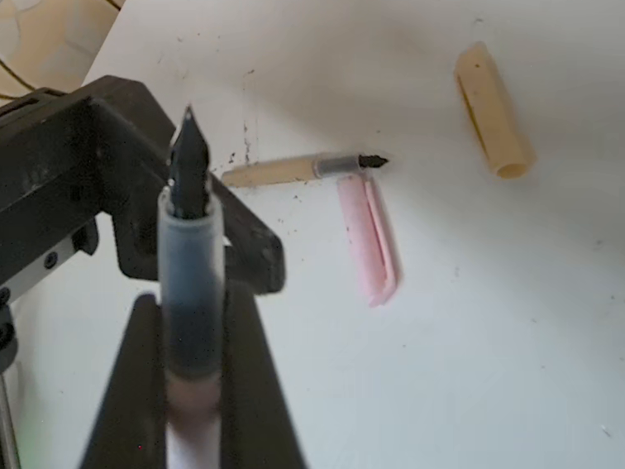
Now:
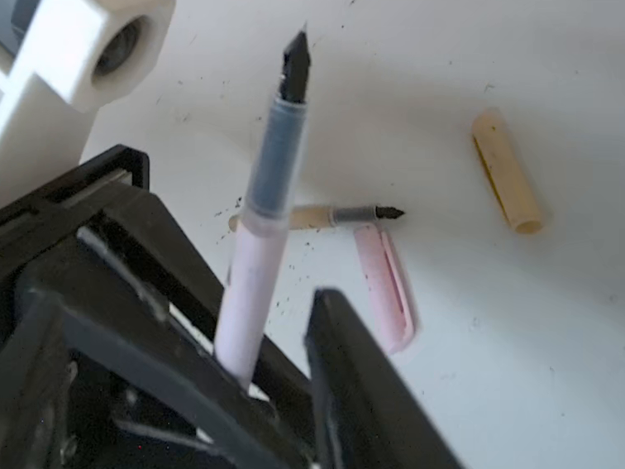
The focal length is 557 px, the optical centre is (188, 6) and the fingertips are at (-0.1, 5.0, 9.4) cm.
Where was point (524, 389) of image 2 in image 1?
[505, 342]
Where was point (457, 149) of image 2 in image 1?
[442, 90]
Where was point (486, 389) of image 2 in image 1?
[466, 343]
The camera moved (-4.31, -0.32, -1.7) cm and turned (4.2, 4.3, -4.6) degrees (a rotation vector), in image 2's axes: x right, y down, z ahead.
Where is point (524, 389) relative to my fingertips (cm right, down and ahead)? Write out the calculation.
Match in image 1: (505, 342)
Lens distortion: small
With the camera's turn undone = (505, 342) rotated by (-4.2, -4.3, 4.6) degrees = (436, 410)
Disparity in x = 436 − 524 = -88 px
Pixels from centre = 436 − 188 = 248 px
Depth = (focal length × move right − pixels from centre × move ahead) ÷ disparity = (557 × (-4.31) − 248 × (-1.7)) ÷ (-88) = (-2400.67 − (-421.6)) ÷ (-88) = -1979.07 ÷ (-88) = 22.5 cm
Right of the camera ≈ 13.6 cm
Down from the camera ≈ 14.5 cm
Offset = (right, down, depth) − fingertips = (13.6, 14.5, 22.5) − (-0.1, 5.0, 9.4) = (13.7, 9.5, 13.1) cm
Between the fingers? no
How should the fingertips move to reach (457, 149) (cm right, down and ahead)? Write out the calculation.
Match in image 1: (442, 90)
Lens distortion: small
With the camera's turn undone = (442, 90) rotated by (-4.2, -4.3, 4.6) degrees = (388, 147)
Disparity in x = 388 − 457 = -69 px
Pixels from centre = 388 − 188 = 200 px
Depth = (focal length × move right − pixels from centre × move ahead) ÷ disparity = (557 × (-4.31) − 200 × (-1.7)) ÷ (-69) = (-2400.67 − (-340)) ÷ (-69) = -2060.67 ÷ (-69) = 29.9 cm
Right of the camera ≈ 14.4 cm
Down from the camera ≈ 7.2 cm
Offset = (right, down, depth) − fingertips = (14.4, 7.2, 29.9) − (-0.1, 5.0, 9.4) = (14.5, 2.2, 20.5) cm
Between the fingers? no
